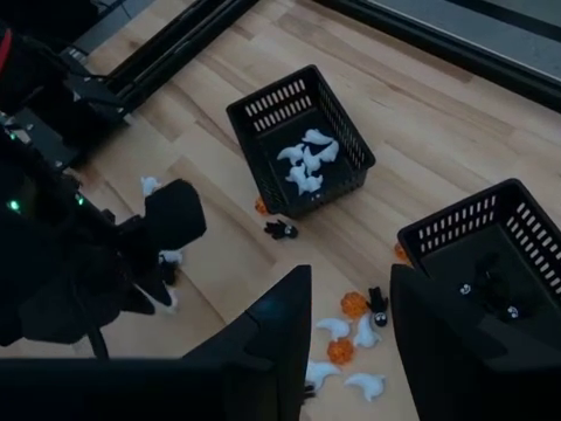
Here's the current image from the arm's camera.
Q: Which one is closer to the fingertips here, the white ghost at (366, 380) or the far-centre basket at (296, 105)?
A: The white ghost
